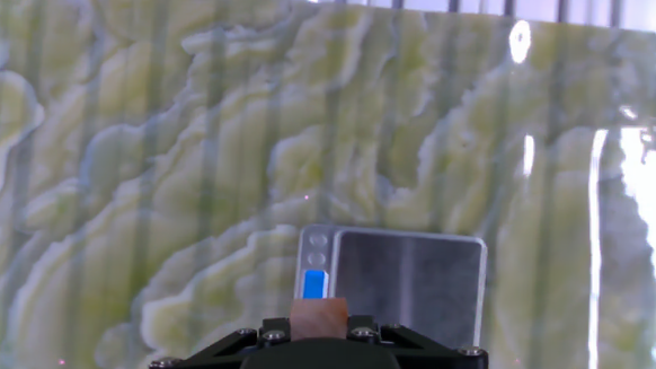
depth of the blue strip @ (312, 283)
No need to be exact. Answer in a sentence.
Its depth is about 0.34 meters.
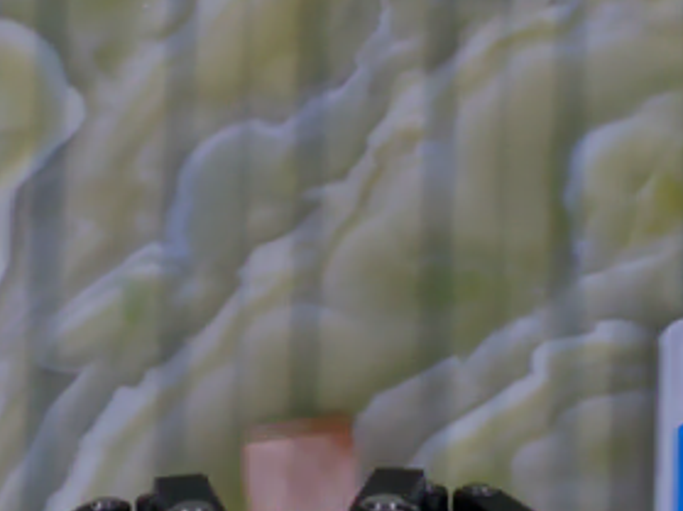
depth of point (265, 441)
No need to be exact. Answer in a sentence.
Its depth is about 0.31 meters.
